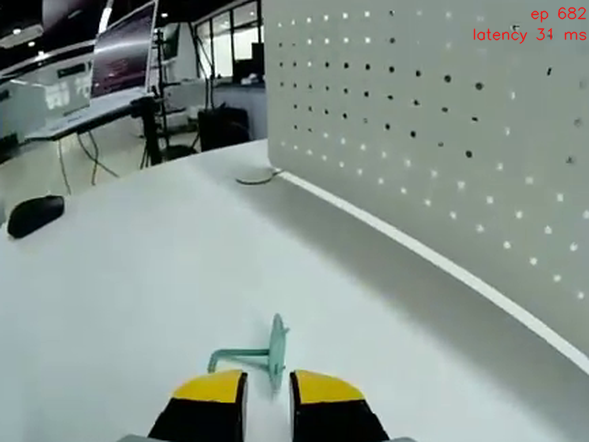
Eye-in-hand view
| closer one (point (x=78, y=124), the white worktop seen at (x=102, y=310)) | the white worktop seen at (x=102, y=310) |
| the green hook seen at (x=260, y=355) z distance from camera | 153 millimeters |
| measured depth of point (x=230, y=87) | 2393 millimeters |
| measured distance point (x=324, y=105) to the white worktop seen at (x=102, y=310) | 280 millimeters |
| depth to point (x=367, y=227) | 281 millimeters |
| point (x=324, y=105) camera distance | 285 millimeters |
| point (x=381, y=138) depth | 243 millimeters |
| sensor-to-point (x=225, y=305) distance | 190 millimeters |
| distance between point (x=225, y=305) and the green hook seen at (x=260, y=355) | 51 millimeters |
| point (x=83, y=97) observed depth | 4045 millimeters |
